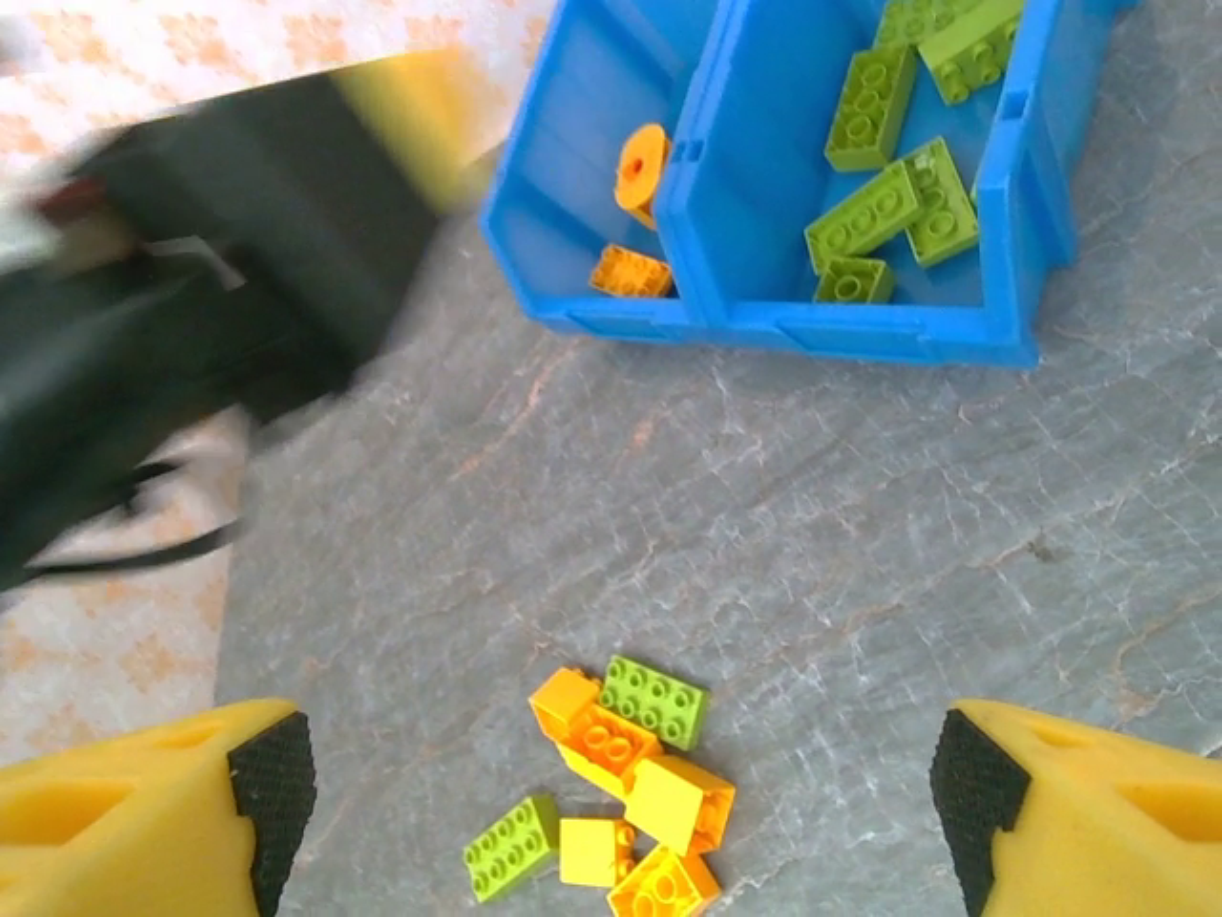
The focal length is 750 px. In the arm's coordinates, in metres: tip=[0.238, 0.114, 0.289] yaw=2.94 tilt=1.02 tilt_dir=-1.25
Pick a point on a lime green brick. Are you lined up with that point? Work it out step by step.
Lime green brick: pixel (871, 109)
Going straight down, the gripper lands at: (1067, 742)
Offset right in the picture: about -0.024 m
Offset up in the picture: about 0.323 m
Picture right, in the arm's axes = (cos(yaw), sin(yaw)) = (cos(2.94), sin(2.94)) = (-0.980, 0.200)
Picture up, in the arm's axes = (-sin(yaw), cos(yaw)) = (-0.200, -0.980)
Move = offset right * picture right + offset up * picture up = -0.024 * (-0.980, 0.200) + 0.323 * (-0.200, -0.980) = (-0.041, -0.321) m
New position = tip + move = (0.238, 0.114) + (-0.041, -0.321) = (0.197, -0.207) m
Distance to move = sqrt((-0.041)^2 + (-0.321)^2) = 0.324 m
Lined up (within 0.02 m)? 0.324 >= 0.02, so no
